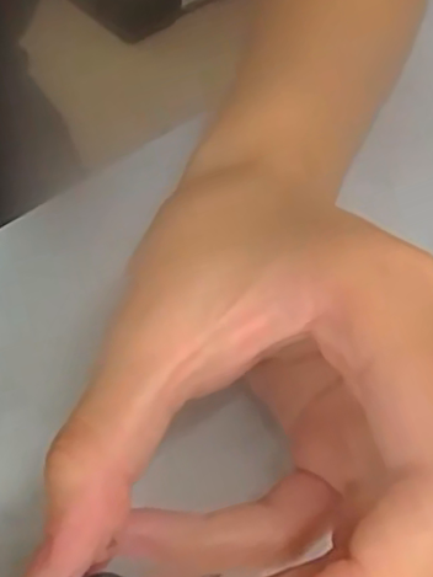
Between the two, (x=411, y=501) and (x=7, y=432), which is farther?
(x=7, y=432)

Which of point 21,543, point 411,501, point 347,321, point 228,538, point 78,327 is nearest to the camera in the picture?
point 411,501

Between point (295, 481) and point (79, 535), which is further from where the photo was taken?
point (295, 481)

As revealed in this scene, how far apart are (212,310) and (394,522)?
2.16 inches

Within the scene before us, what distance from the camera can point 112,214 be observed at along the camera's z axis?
0.249m

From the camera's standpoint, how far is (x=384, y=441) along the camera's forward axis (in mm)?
118

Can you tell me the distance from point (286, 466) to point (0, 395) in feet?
0.268

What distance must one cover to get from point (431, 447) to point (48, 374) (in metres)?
0.133

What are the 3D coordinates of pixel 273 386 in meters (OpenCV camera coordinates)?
(0.014, 0.024, 0.182)

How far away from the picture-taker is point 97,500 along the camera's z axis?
0.425ft

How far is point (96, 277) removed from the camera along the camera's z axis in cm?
23.7

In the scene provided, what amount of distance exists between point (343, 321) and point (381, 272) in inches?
0.43

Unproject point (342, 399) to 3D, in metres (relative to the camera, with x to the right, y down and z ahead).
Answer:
(0.025, 0.022, 0.152)

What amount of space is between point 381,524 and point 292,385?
66mm

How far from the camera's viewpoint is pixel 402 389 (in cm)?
11.6

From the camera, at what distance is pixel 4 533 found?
0.612ft

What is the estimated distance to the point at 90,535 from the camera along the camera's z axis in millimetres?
127

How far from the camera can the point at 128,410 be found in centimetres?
13.9

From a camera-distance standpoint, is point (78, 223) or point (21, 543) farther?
point (78, 223)

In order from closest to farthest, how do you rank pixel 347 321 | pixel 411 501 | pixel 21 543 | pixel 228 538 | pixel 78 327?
1. pixel 411 501
2. pixel 347 321
3. pixel 228 538
4. pixel 21 543
5. pixel 78 327

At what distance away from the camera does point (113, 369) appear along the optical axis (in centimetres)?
14.4

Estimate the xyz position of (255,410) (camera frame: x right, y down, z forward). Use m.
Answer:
(0.011, 0.034, 0.210)

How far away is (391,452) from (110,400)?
0.172 ft
